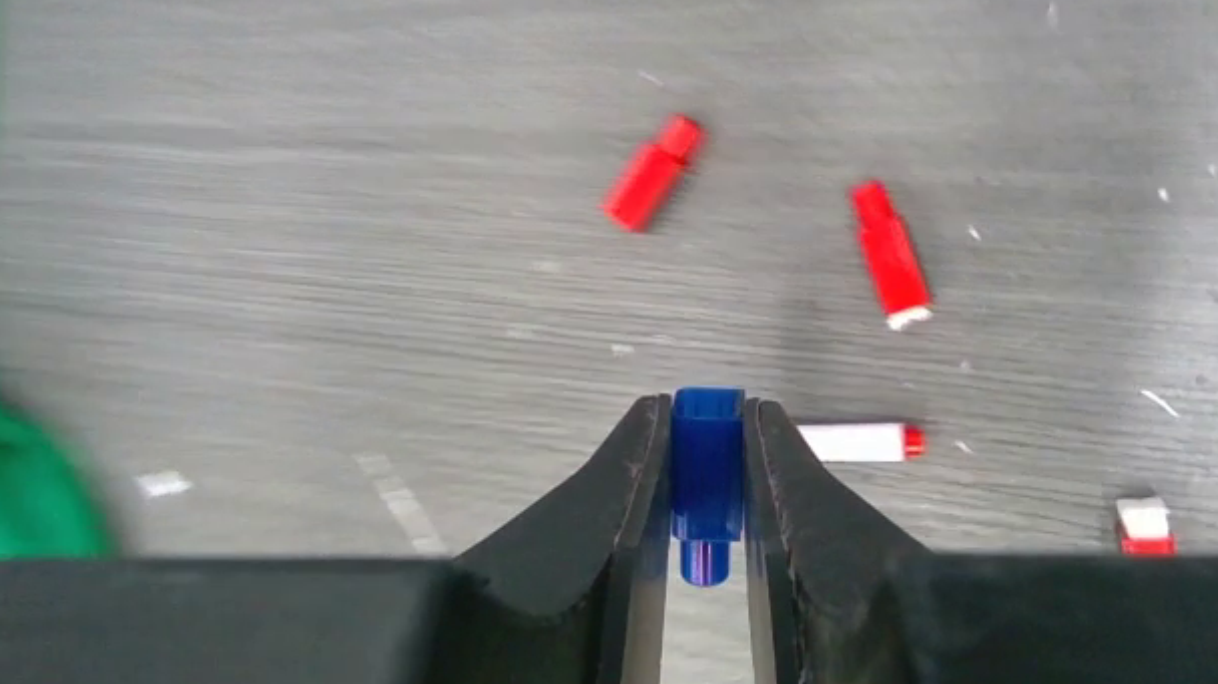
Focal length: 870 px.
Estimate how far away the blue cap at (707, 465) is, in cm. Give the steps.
Physical span ≈ 3.2 cm
Endpoints: (707, 390), (707, 586)
Apparent span = 586 - 390 = 196 px
Depth = focal length · physical span / apparent span = 870 · 3.2 / 196 = 14.2 cm
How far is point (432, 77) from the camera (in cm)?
26.3
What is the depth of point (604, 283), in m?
0.253
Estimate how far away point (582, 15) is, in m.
0.246
